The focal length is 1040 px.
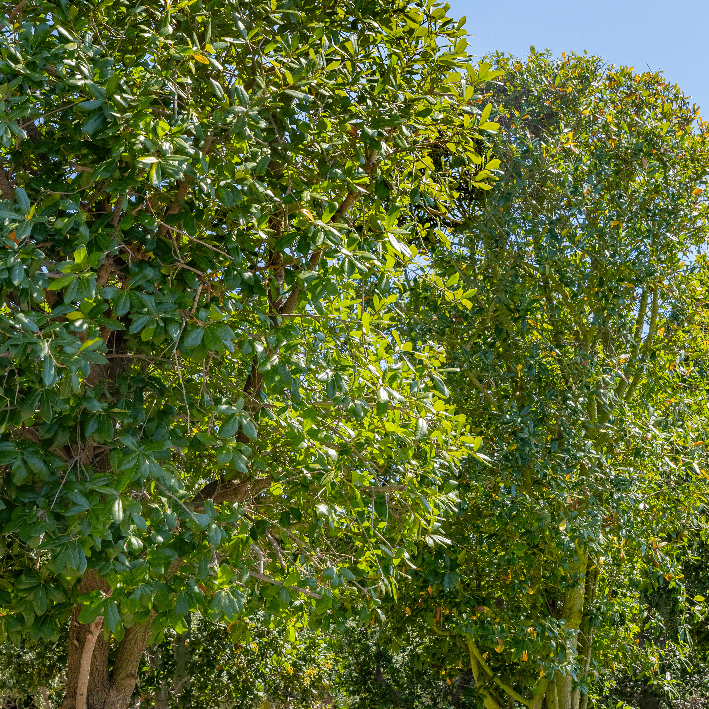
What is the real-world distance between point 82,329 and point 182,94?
163cm

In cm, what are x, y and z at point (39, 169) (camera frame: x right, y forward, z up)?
(-228, 742, 134)

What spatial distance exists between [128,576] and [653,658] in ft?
26.6

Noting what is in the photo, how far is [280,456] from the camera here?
745 cm

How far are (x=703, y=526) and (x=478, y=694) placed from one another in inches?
141

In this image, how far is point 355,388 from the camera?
279 inches

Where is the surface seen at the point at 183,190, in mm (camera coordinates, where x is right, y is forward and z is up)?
(-1132, 6823, 1081)

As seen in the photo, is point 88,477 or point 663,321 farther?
point 663,321

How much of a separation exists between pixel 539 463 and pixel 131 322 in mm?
5663

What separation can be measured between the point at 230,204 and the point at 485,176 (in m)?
3.64

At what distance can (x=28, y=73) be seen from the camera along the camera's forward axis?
6.12 meters

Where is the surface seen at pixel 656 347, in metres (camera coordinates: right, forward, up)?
(3.57, 12.48, 0.08)

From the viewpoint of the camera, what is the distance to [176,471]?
6693mm

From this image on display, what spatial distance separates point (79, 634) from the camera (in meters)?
8.61

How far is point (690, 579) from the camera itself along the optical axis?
15562 mm

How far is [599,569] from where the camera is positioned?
11.7 meters

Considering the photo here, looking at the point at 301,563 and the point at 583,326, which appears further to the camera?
the point at 583,326

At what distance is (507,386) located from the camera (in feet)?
37.9

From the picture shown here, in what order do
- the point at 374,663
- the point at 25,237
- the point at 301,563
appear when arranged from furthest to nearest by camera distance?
the point at 374,663 > the point at 301,563 > the point at 25,237

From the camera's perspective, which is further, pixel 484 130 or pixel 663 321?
pixel 663 321

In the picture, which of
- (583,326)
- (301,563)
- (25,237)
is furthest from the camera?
(583,326)

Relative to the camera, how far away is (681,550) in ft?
43.9

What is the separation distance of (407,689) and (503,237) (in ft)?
22.1
